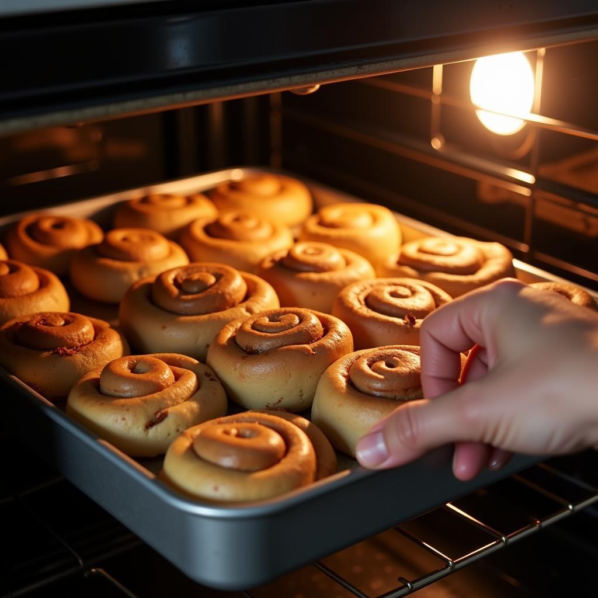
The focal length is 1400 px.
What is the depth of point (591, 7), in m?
0.801
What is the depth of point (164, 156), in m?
1.276
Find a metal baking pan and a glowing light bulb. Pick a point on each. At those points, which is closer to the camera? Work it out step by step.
Metal baking pan: at (251, 524), depth ≈ 68.6 cm
Glowing light bulb: at (502, 90), depth ≈ 102.8 cm
Comparison: 68.6 < 102.8
Closer to the camera: metal baking pan
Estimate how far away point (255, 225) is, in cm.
108.8
